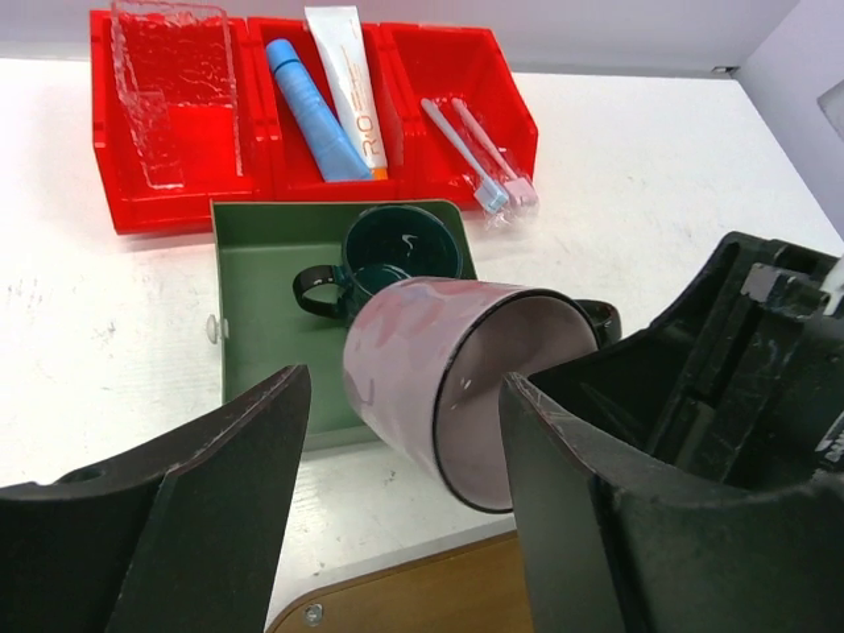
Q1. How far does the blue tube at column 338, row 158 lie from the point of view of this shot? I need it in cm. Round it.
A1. 46 cm

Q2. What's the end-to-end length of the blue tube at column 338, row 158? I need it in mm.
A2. 140 mm

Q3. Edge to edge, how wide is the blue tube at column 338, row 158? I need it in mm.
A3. 31 mm

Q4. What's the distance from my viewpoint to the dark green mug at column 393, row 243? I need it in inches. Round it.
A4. 16 in

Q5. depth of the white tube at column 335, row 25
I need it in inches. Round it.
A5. 18 in

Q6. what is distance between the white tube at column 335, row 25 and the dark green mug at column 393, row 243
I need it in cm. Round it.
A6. 21 cm

